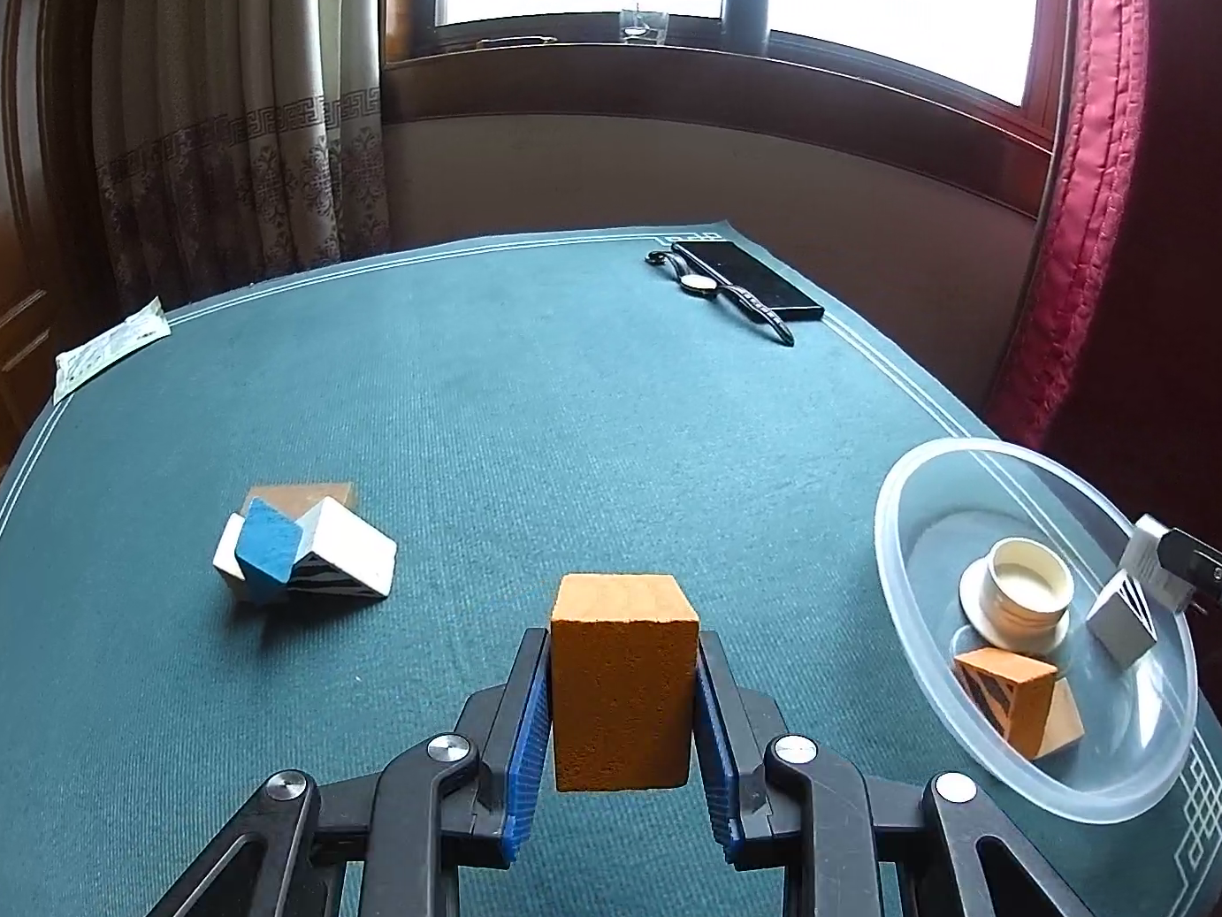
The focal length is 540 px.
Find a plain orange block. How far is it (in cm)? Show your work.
Position in the image: (623, 631)
Edge pixels: (551, 682), (694, 682)
Apparent span = 694 - 551 = 143 px
Physical span ≈ 2.8 cm
Depth = focal length * physical span / apparent span = 540 * 2.8 / 143 = 10.6 cm
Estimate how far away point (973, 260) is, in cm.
60.9
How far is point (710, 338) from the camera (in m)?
0.385
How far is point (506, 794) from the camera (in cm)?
6.9
